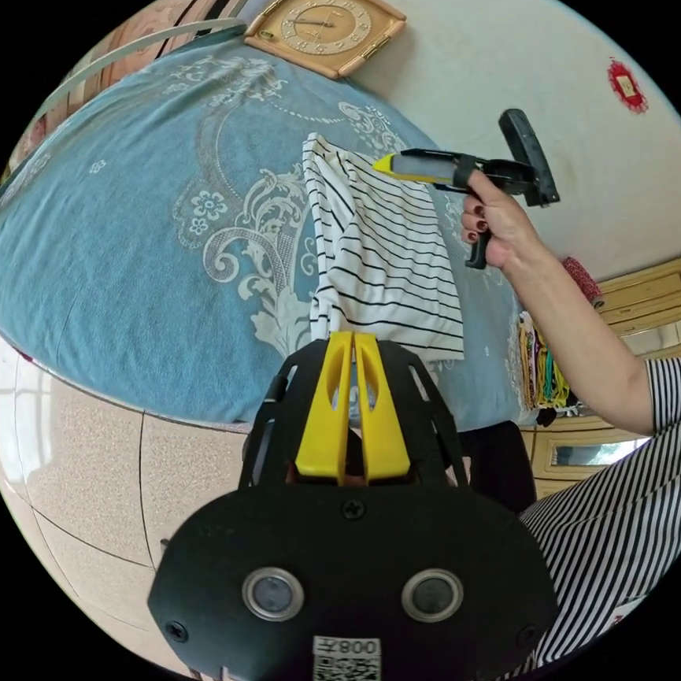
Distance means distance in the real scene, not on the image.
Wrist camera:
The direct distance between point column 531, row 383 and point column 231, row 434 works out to 1608 millimetres.
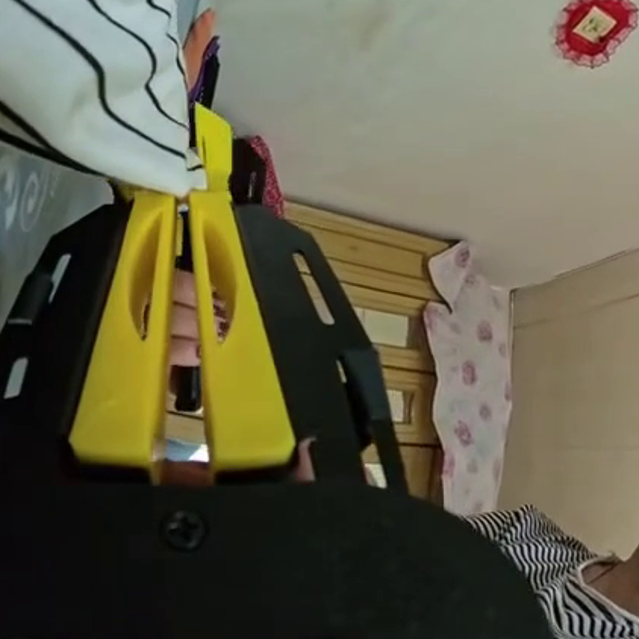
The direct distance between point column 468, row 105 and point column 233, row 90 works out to 1227 millimetres.
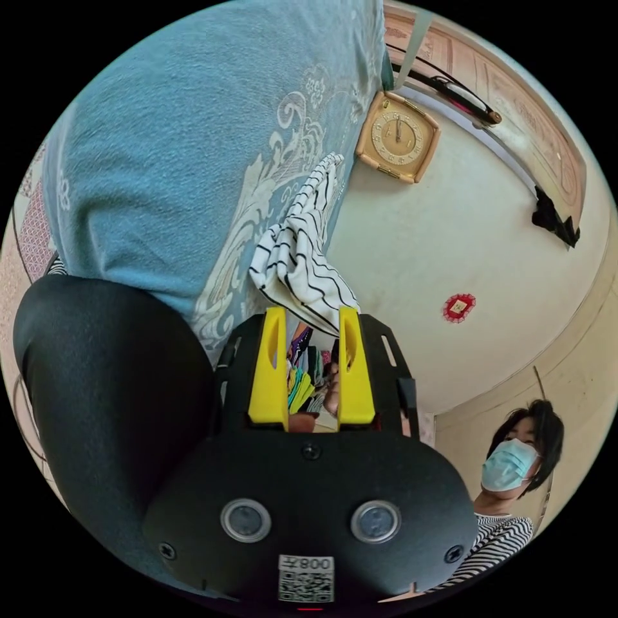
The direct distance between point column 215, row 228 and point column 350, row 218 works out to 1490 millimetres.
